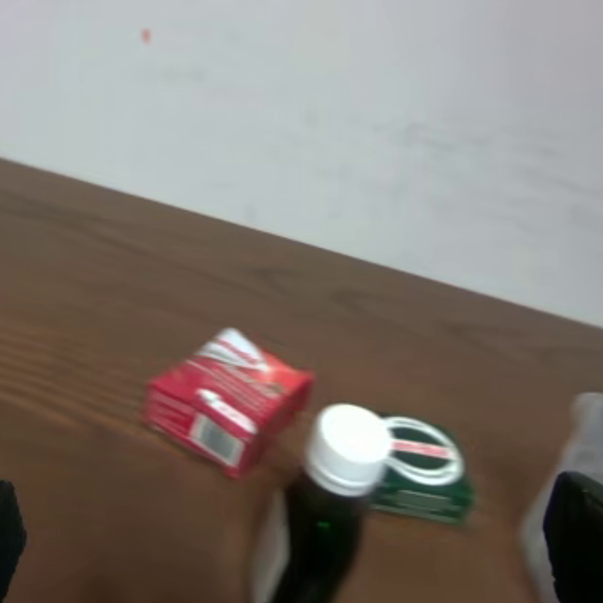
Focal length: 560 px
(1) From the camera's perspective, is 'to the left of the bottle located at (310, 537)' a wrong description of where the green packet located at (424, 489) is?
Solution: yes
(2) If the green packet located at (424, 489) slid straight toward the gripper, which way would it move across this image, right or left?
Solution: left
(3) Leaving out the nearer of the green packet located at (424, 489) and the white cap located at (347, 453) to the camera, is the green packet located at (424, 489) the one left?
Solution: yes
